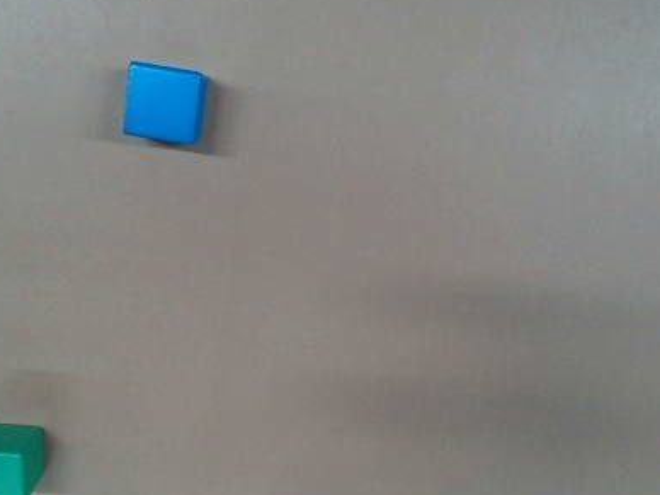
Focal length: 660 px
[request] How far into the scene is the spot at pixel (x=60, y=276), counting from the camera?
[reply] 525mm
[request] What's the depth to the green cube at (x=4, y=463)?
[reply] 505mm
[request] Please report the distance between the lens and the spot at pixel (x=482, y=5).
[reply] 512mm
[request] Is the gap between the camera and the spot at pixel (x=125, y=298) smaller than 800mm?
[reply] Yep
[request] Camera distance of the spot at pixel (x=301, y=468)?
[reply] 579mm
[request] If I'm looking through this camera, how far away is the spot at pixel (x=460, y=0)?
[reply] 509mm
